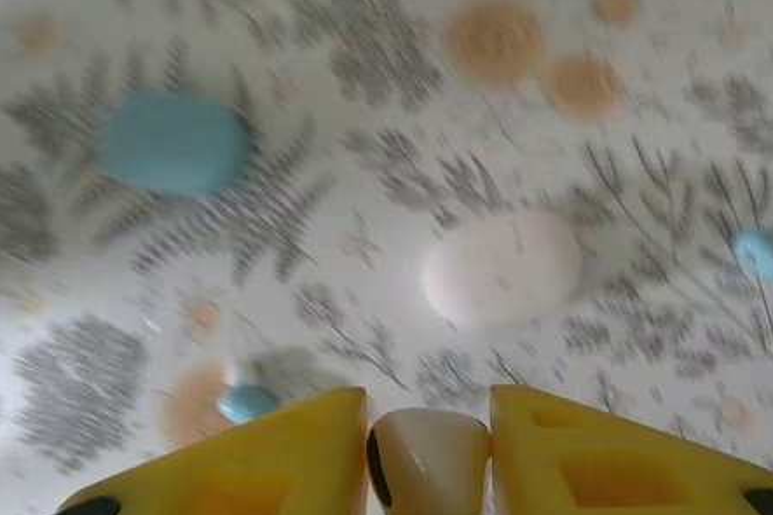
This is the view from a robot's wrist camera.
**In the image, should the closed white case at [501, 266] move up or down to reach the light-blue case at [171, 144]?**
up

**Which sideways move, left or right, gets the gripper away from the closed white case at [501, 266]?**
left

**Horizontally speaking, would a leftward step take the gripper toward the light-blue case at [171, 144]?**
yep

**Would the fingertips go beyond being level with the closed white case at [501, 266] if the gripper moved 20 cm the way it points?**
yep

